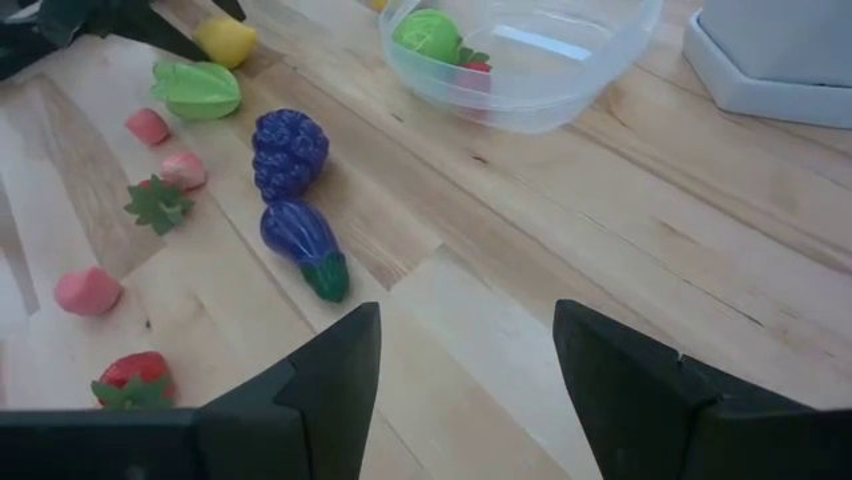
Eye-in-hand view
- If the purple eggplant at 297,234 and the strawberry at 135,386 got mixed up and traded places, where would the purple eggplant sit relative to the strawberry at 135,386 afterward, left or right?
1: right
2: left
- 2: left
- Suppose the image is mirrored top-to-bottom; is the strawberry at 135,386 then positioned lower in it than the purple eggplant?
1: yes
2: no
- 2: no
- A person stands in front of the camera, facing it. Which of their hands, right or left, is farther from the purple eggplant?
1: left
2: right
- 1: left
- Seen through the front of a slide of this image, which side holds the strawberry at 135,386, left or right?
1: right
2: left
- 2: left
